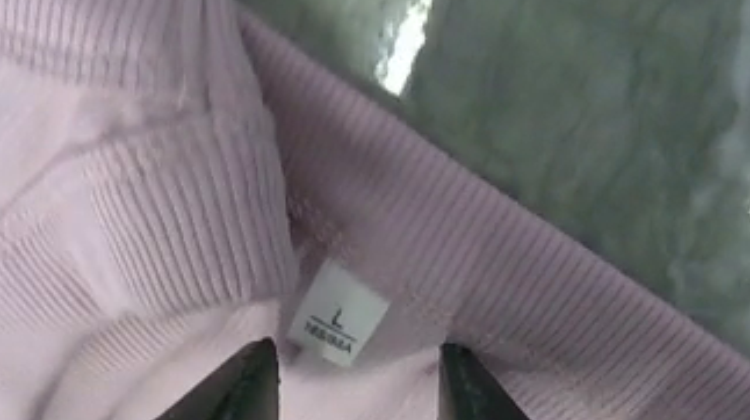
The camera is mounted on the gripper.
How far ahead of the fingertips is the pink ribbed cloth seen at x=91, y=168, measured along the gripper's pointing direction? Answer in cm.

0.9 cm

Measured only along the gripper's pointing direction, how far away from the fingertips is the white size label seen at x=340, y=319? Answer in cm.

0.8 cm

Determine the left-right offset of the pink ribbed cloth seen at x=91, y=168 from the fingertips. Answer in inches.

1.4 in left

